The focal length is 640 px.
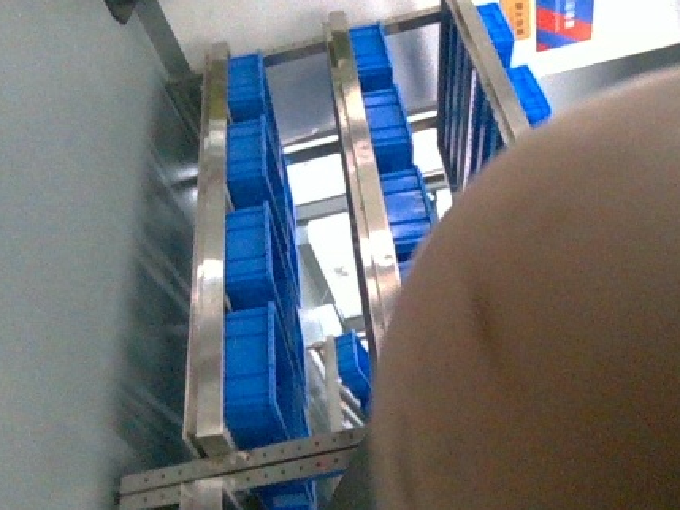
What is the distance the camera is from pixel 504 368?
0.064 meters

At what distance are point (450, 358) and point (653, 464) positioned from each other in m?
0.023

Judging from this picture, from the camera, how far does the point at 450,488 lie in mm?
67

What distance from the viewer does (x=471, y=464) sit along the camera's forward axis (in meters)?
0.066

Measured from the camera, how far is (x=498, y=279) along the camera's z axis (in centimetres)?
6.8

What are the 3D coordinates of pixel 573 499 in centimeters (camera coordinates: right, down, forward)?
(2.2, 2.3, 5.8)

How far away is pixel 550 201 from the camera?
6.8 cm

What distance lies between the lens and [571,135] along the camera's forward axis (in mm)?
72

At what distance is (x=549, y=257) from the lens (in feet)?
0.212

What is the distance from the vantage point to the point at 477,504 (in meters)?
0.065

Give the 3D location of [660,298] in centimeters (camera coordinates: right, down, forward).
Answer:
(3.0, 0.4, 5.8)

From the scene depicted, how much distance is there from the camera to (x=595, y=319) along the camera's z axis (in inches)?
2.35

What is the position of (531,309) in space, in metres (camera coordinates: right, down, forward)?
(0.020, 0.006, 0.064)
